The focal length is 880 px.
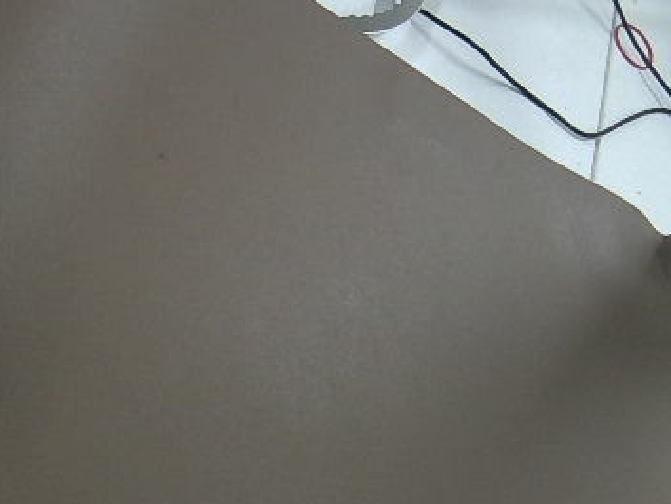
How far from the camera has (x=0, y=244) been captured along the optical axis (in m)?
0.275

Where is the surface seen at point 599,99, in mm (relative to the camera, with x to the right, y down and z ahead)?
(194, -112, 683)

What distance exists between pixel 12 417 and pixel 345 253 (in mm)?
147

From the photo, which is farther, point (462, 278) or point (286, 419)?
point (462, 278)

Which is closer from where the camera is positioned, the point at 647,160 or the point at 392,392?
the point at 392,392

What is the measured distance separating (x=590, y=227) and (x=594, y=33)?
0.328 meters

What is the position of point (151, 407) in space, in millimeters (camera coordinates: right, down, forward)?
(-60, 51, 281)

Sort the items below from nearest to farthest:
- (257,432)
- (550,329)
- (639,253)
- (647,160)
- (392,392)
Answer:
(257,432), (392,392), (550,329), (639,253), (647,160)

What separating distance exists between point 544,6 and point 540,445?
16.70 inches

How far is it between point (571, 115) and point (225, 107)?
37.6cm

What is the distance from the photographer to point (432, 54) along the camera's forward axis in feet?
1.971

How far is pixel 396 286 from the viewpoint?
35.8 cm

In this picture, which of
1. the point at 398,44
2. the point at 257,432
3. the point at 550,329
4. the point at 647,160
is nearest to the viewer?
the point at 257,432

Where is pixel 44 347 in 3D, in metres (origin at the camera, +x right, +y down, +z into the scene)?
(-0.091, 0.030, 0.270)

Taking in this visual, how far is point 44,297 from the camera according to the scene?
10.87 inches

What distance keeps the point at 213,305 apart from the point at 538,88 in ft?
1.343

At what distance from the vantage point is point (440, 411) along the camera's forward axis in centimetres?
34.4

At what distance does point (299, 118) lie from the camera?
366 mm

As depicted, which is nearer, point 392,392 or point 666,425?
point 392,392

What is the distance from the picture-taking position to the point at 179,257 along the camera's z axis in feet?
1.014

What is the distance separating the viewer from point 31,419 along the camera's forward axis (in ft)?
0.848

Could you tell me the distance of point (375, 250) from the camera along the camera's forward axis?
14.18 inches

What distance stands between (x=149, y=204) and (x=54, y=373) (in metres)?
0.073
